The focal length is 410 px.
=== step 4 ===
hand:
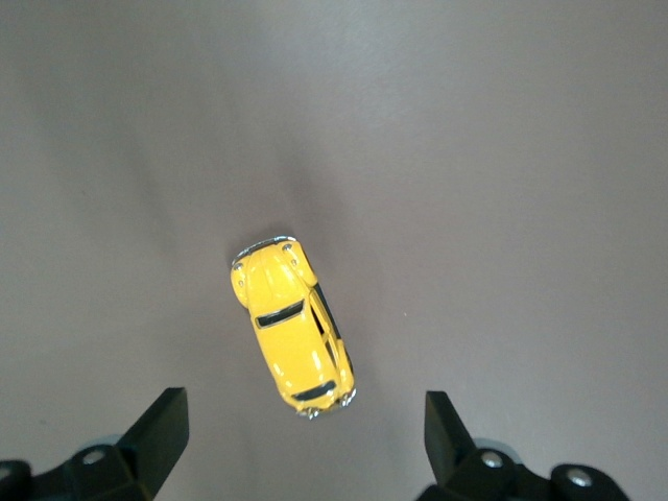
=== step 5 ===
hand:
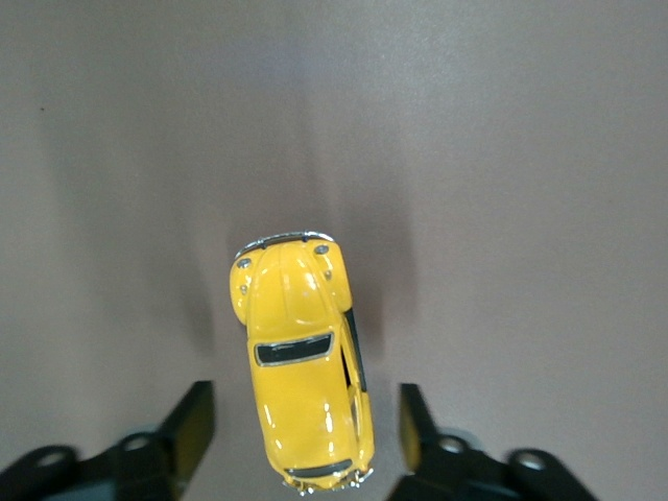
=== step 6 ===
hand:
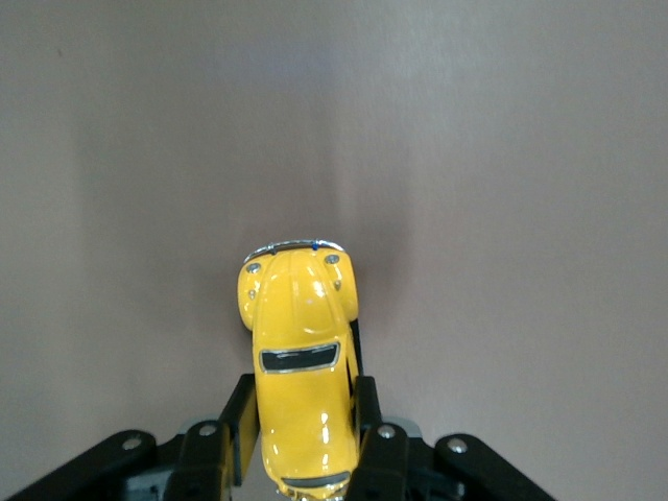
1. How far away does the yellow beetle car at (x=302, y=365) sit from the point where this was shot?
roughly 14.2 centimeters
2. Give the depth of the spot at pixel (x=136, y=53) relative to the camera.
roughly 16.4 centimeters
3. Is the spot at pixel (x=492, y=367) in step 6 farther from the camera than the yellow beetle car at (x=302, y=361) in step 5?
yep
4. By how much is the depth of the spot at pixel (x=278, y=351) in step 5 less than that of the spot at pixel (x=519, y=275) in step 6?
2.5 centimeters
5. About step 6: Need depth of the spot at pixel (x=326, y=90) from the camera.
roughly 16.4 centimeters
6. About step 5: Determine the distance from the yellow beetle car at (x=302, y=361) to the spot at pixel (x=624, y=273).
roughly 14.2 centimeters
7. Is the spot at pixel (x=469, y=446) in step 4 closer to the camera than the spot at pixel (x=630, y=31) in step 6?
yep
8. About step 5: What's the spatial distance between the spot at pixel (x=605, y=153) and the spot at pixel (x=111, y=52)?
roughly 20.9 centimeters
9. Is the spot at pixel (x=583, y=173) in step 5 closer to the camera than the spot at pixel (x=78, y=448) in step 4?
yep
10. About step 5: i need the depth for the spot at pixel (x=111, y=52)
roughly 16.6 centimeters
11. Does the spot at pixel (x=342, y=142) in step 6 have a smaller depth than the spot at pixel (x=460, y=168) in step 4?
yep
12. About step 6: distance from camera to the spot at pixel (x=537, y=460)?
roughly 18.0 centimeters
